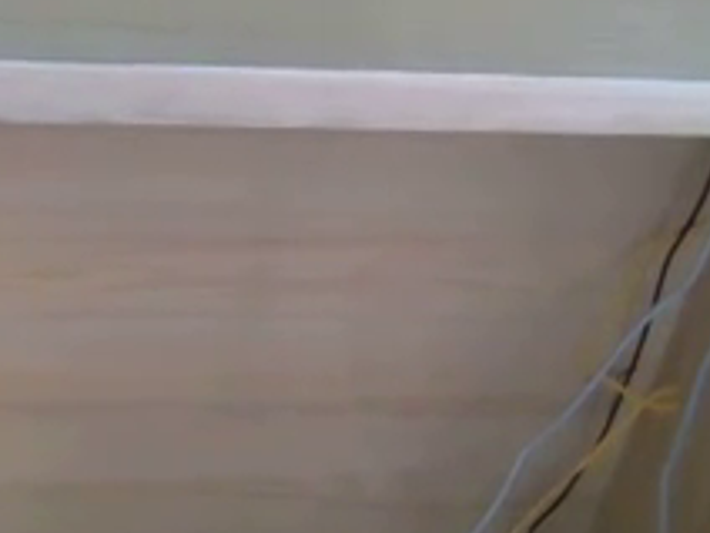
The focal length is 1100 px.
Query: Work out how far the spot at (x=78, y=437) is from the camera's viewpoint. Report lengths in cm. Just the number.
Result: 102.9
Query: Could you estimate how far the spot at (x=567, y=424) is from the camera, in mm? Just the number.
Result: 1134
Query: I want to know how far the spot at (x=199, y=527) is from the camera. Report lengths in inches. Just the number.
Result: 45.4
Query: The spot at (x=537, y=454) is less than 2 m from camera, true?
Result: yes
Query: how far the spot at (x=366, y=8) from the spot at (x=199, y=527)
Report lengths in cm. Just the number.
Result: 90.8
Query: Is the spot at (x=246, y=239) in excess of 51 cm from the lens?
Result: yes
